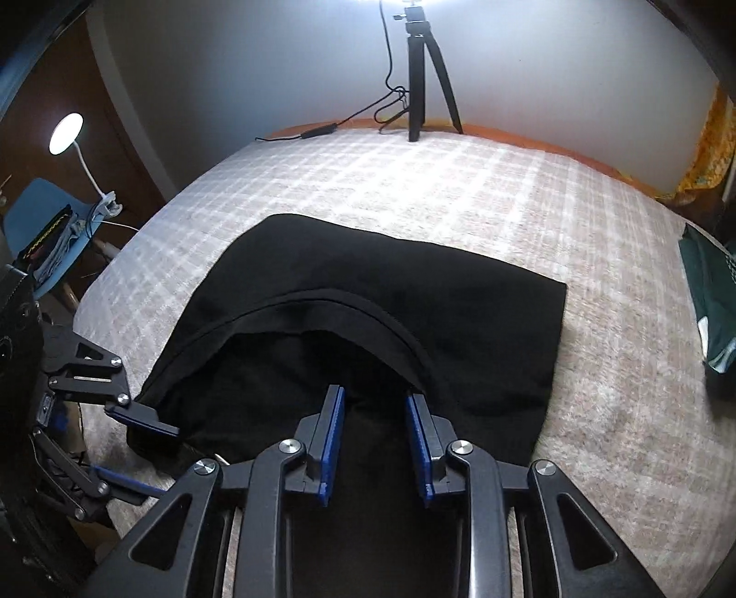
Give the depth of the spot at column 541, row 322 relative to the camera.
Approx. 0.132 m

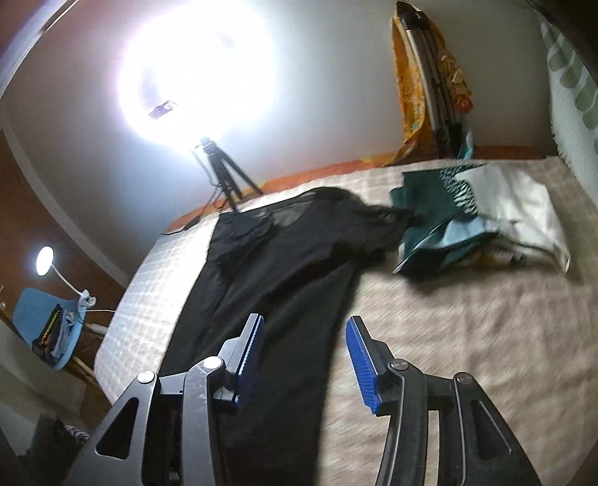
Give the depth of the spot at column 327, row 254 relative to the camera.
Approx. 0.286 m

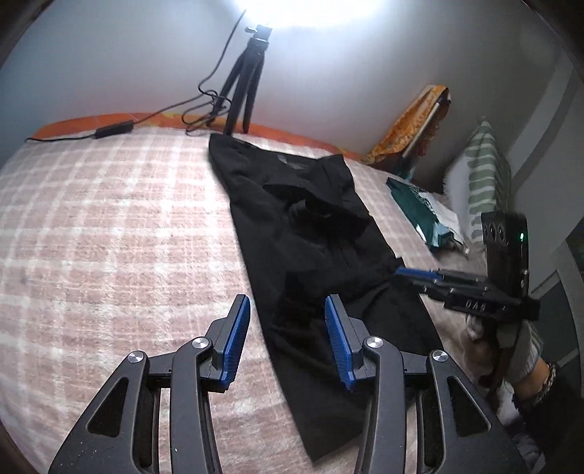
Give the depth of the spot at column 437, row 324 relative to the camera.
Approx. 0.249 m

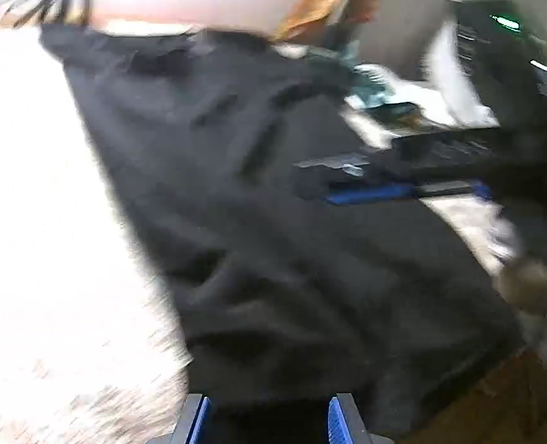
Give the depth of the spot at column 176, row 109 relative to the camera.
Approx. 0.302 m

